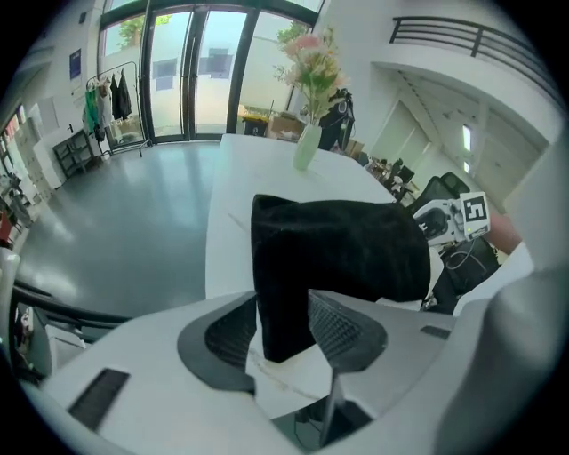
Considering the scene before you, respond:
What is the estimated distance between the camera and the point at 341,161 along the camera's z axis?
0.584 m

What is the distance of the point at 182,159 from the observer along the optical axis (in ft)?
5.375

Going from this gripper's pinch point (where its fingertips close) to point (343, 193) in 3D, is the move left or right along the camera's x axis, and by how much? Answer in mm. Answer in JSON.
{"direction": "right", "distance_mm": 164}

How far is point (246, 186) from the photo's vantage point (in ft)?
0.870

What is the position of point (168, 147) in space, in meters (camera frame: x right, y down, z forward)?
(-2.068, -1.417, 1.759)

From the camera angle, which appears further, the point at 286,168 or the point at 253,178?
the point at 286,168

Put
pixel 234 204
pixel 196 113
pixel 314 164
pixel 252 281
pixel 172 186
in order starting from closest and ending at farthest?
pixel 252 281, pixel 234 204, pixel 314 164, pixel 172 186, pixel 196 113

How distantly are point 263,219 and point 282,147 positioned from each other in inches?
15.94

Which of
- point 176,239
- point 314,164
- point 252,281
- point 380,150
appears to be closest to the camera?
point 252,281

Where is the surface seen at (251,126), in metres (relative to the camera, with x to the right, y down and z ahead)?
(-0.548, -1.673, 1.928)

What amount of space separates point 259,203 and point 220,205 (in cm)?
6.7

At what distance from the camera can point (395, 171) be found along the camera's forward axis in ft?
9.755

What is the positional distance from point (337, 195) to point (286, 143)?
1.155 feet

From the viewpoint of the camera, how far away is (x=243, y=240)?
0.603ft

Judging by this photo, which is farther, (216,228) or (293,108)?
(293,108)

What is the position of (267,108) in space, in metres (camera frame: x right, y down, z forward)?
(-0.307, -2.170, 2.014)

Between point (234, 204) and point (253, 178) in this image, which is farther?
point (253, 178)

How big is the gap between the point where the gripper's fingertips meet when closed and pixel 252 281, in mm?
64

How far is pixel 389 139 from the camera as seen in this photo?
2.782 m

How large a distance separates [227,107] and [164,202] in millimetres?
1997

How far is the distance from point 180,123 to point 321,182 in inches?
113.10

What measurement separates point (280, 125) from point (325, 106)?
6.700 ft

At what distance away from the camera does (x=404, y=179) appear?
11.036 feet

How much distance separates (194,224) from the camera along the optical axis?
1.069 metres

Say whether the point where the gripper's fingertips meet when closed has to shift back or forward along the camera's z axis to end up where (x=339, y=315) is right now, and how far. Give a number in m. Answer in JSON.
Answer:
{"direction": "back", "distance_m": 0.043}

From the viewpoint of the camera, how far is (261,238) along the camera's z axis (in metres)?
0.175

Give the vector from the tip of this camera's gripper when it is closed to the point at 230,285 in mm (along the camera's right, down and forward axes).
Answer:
(-69, 16, 31)
